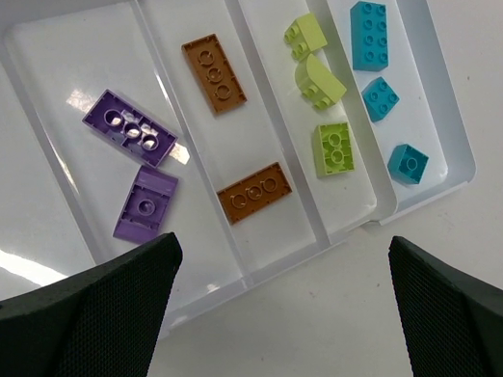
Would nudging the purple lego at <132, 131> leftward in the camera's view give it more room from the lime green lego at <305, 38>?
yes
Between the claim that the lime green lego at <305, 38> is further left than the purple lego at <132, 131> and the claim that the purple lego at <132, 131> is further left than the lime green lego at <305, 38>, which is correct, the second claim or the first claim?
the second claim
Sweeping a ruler's edge bottom-to-top across the picture, which object does it meet first, the lime green lego at <305, 38> or the purple lego at <132, 131>?
the purple lego
In image coordinates where y increases downward, which object has the bigger y value: the purple lego at <132, 131> or the lime green lego at <305, 38>?
the purple lego
